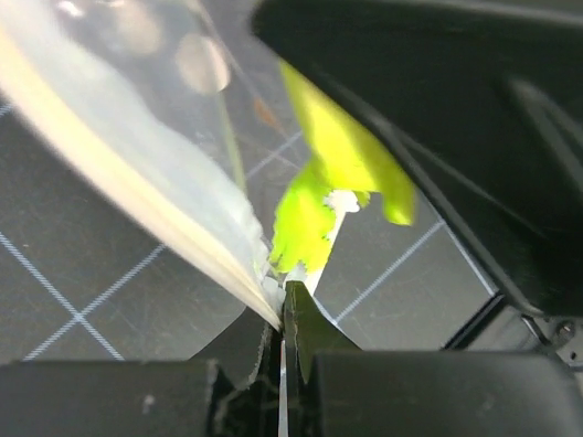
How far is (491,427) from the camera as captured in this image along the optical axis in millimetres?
31

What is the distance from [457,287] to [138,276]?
0.21m

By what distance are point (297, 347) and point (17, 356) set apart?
0.701 feet

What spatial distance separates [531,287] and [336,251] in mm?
194

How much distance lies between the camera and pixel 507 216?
0.08 metres

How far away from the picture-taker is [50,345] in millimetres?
234

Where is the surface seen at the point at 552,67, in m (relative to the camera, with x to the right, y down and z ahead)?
(0.031, -0.018, 0.052)

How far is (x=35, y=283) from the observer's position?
0.761 feet

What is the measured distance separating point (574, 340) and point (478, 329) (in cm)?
8.1

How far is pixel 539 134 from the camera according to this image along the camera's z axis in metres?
0.06

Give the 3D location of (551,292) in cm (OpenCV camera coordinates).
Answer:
(5.2, 1.5, 8.5)

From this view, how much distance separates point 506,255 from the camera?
8.4 centimetres

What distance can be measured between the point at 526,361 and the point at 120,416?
32mm

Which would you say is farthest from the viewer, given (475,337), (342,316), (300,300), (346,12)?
(475,337)

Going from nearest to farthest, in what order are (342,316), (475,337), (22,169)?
(22,169)
(342,316)
(475,337)

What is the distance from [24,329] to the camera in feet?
0.76

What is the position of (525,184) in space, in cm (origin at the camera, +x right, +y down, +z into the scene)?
(3.9, -0.6, 7.2)

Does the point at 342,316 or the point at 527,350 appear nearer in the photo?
the point at 342,316

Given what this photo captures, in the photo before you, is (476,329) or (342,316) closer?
(342,316)

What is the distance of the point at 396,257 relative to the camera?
29.1 cm

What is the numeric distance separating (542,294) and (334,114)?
0.06m

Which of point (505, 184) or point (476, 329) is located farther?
point (476, 329)

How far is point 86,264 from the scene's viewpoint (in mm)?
239
